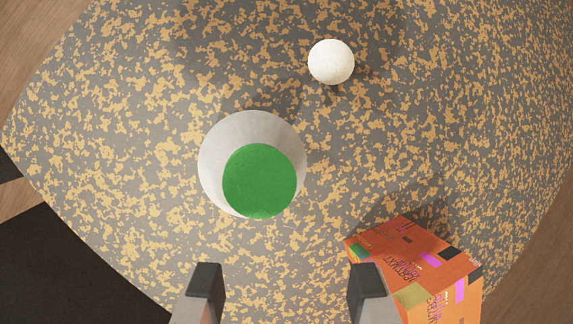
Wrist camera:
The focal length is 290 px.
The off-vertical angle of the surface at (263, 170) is 90°.
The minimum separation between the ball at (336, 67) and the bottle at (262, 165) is 2 inches.
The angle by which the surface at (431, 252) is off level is 90°.
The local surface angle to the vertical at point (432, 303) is 89°.
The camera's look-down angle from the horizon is 77°.
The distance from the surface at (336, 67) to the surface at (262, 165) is 6 inches.
